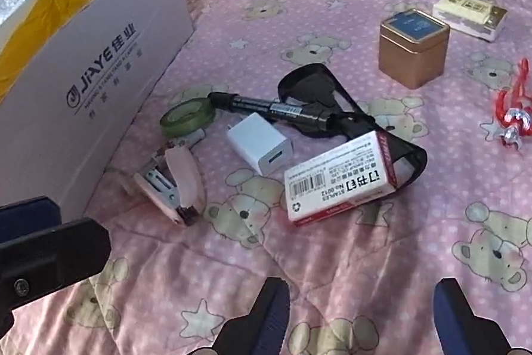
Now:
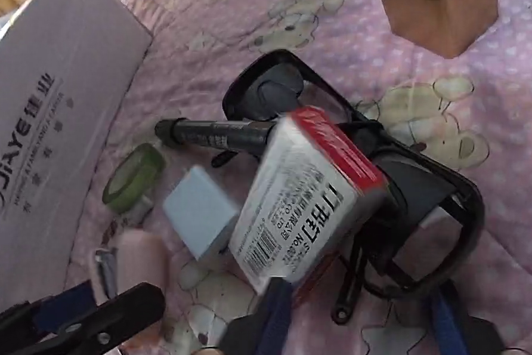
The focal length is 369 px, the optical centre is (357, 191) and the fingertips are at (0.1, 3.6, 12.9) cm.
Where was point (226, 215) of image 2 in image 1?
[279, 140]
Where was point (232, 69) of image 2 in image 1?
[270, 67]
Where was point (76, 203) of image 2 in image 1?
[121, 128]
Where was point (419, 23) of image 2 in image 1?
[398, 66]
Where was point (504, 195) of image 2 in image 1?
[433, 152]
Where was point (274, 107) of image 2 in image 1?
[311, 95]
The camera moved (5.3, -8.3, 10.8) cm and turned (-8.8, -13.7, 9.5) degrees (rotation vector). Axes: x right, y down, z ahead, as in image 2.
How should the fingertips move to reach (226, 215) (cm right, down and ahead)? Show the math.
Match in image 1: (279, 140)
Lens distortion: small
Corrected for the turn = (279, 140) rotated by (8.8, 13.7, -9.5) degrees = (355, 89)
Parallax in x = 355 - 226 = 129 px
Pixels from centre = 355 - 357 = -2 px
Depth = (focal length * move right - pixels from centre * move ahead) / parallax = (369 * 5.3 - (-2) * 10.8) / 129 = (1955.7 - (-21.6)) / 129 = 1977.3 / 129 = 15.3 cm
Right of the camera ≈ -5.7 cm
Down from the camera ≈ 1.1 cm
From the fingertips = (right, down, depth) - fingertips = (-5.7, 1.1, 15.3) - (0.1, 3.6, 12.9) = (-5.8, -2.5, 2.4) cm
Is that point where the fingertips would close? no
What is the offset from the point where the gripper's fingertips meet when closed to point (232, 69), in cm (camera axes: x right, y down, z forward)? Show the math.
Match in image 1: (270, 67)
Lens distortion: noticeable, but triangulation still works here
Corrected for the turn = (270, 67) rotated by (8.8, 13.7, -9.5) degrees = (333, 15)
Parallax in x = 333 - 232 = 101 px
Pixels from centre = 333 - 357 = -24 px
Depth = (focal length * move right - pixels from centre * move ahead) / parallax = (369 * 5.3 - (-24) * 10.8) / 101 = (1955.7 - (-259.2)) / 101 = 2214.9 / 101 = 21.9 cm
Right of the camera ≈ -8.1 cm
Down from the camera ≈ -7.9 cm
From the fingertips = (right, down, depth) - fingertips = (-8.1, -7.9, 21.9) - (0.1, 3.6, 12.9) = (-8.2, -11.5, 9.0) cm
Is that point where the fingertips would close? no
